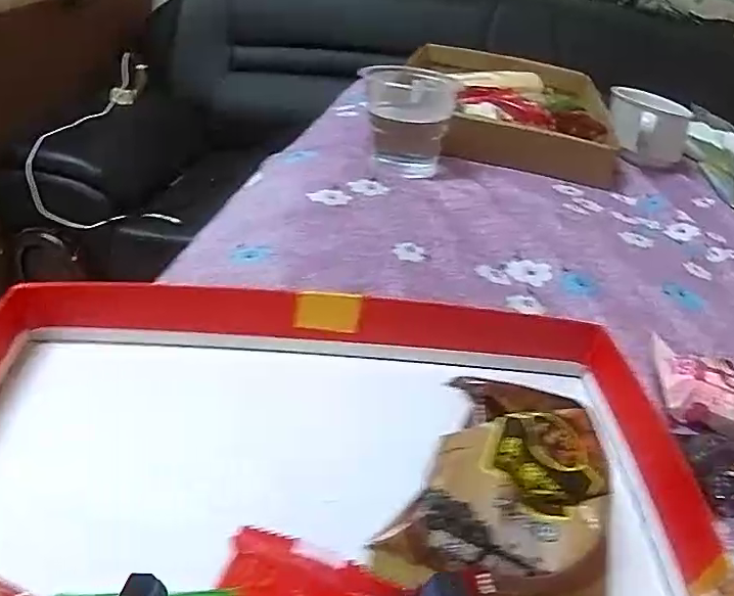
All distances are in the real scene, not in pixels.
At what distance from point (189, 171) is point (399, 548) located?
1.334m

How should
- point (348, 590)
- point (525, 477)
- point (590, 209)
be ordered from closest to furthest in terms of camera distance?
1. point (348, 590)
2. point (525, 477)
3. point (590, 209)

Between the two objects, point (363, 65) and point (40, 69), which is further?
point (363, 65)

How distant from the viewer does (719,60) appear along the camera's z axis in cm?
138.7

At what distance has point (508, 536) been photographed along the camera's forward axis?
151 millimetres

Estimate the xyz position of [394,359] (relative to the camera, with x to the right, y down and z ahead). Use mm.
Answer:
(11, 25, 263)

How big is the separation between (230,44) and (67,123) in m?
0.470

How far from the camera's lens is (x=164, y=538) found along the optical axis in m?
0.172

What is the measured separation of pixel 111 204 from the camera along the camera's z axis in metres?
1.141

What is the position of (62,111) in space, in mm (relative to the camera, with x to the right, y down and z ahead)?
(-674, -458, 1293)

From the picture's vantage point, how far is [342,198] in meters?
0.399

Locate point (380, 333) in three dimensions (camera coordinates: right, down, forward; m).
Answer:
(0.006, 0.015, 0.260)

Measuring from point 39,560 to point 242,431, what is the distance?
3.33 inches

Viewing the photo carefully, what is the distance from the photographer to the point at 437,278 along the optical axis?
0.338 m

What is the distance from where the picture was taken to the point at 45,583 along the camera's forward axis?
151 millimetres

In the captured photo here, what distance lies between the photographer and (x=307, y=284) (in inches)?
12.25

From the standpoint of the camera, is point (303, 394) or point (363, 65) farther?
point (363, 65)

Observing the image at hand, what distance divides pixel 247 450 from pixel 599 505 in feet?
0.385

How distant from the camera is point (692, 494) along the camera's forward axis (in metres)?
0.189

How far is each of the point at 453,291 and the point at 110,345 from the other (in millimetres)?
173

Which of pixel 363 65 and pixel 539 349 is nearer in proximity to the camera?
pixel 539 349

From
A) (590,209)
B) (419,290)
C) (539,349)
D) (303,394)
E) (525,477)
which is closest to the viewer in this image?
(525,477)

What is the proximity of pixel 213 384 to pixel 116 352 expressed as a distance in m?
0.046
